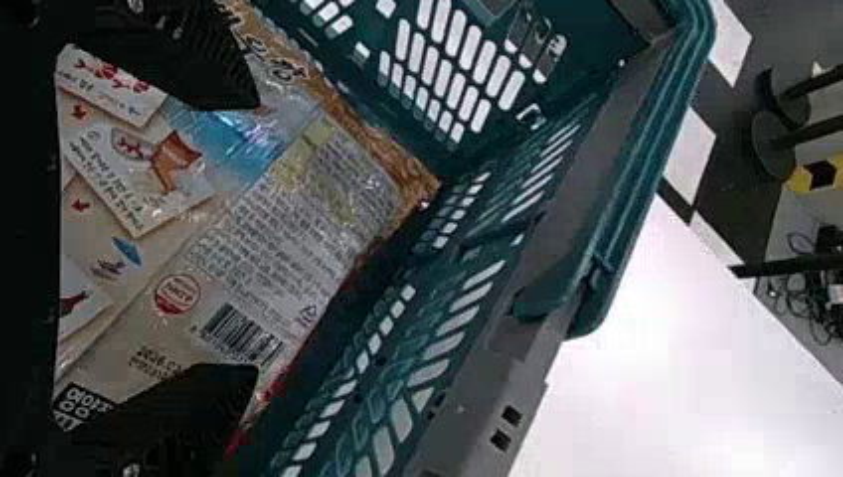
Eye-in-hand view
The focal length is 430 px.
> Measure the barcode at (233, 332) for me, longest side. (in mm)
About 28 mm
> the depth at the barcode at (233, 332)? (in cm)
About 17 cm
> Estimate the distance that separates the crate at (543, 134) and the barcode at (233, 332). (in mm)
About 154 mm
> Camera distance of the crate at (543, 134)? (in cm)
About 19 cm
